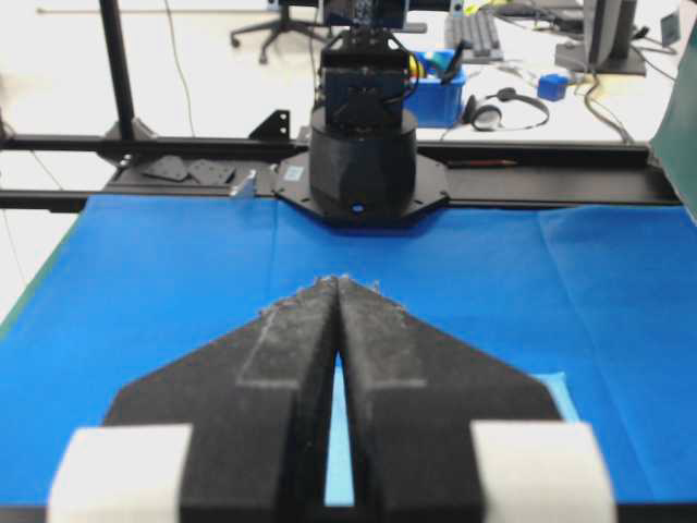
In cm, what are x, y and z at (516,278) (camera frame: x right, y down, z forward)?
(16.4, 0.6, 67.3)

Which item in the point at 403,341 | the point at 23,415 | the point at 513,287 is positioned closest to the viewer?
the point at 403,341

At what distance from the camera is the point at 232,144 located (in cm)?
88.7

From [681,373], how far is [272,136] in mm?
558

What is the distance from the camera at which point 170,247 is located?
2.306 ft

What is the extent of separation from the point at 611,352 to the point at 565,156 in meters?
0.377

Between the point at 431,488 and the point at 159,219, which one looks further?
the point at 159,219

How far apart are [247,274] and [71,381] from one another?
194mm

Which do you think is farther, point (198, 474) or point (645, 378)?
point (645, 378)

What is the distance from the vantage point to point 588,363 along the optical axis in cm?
57.3

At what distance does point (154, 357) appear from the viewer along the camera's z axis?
56.1 cm

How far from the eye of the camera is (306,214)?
2.508 feet

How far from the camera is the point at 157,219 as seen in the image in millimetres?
752

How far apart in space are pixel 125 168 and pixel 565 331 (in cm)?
55.0

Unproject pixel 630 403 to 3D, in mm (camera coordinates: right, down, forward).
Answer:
(216, 100, 536)

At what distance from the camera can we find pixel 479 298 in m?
0.645

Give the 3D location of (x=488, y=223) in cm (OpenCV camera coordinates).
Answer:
(15.5, -5.1, 76.1)

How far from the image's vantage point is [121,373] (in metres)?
0.545

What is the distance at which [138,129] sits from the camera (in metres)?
0.906

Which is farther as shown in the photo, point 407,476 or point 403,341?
point 403,341

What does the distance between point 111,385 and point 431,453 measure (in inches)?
19.66

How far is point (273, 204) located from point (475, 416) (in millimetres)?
721

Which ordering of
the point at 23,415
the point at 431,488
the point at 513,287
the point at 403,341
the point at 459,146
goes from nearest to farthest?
the point at 431,488
the point at 403,341
the point at 23,415
the point at 513,287
the point at 459,146
